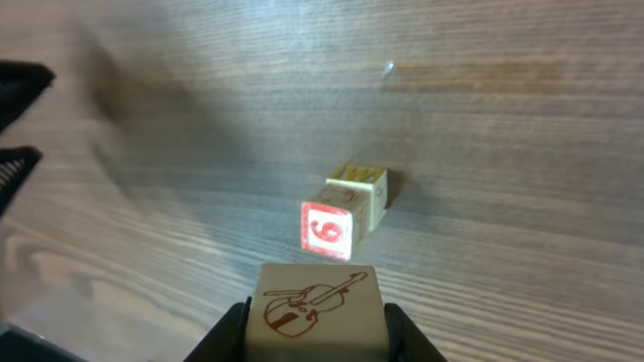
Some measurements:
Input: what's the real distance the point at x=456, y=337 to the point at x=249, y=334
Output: 227 mm
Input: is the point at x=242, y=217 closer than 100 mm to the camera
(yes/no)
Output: no
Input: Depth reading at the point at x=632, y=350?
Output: 215 mm
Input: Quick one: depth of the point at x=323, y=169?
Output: 264 mm
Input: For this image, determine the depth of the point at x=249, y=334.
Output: 81 mm
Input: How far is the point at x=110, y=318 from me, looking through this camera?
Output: 489 mm
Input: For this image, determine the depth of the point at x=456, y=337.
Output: 265 mm
